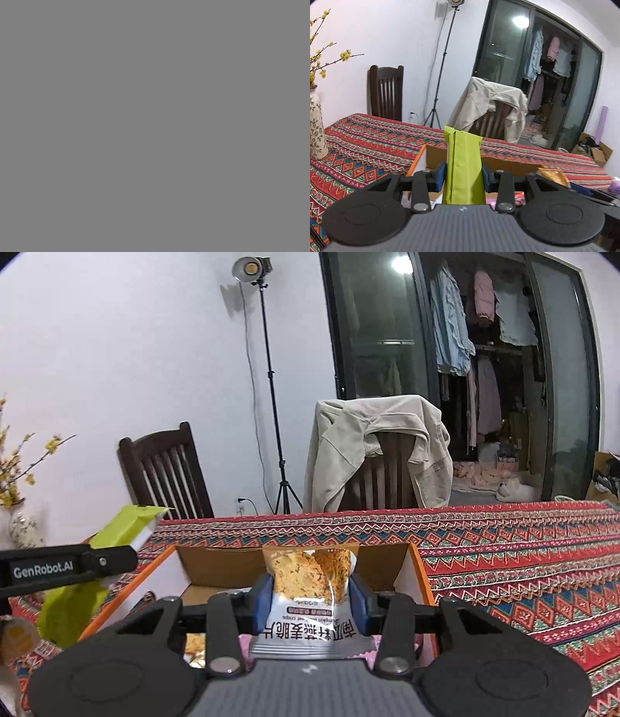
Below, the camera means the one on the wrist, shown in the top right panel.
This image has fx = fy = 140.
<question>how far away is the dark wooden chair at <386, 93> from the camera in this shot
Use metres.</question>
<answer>0.80</answer>
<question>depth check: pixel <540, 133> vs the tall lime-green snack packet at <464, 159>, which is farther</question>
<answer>pixel <540, 133></answer>
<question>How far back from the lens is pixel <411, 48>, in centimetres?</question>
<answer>101</answer>
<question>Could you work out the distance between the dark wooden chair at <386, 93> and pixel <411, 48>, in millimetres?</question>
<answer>488</answer>
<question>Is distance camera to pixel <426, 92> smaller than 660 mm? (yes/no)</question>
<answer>no</answer>
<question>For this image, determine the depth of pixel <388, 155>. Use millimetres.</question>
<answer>369</answer>
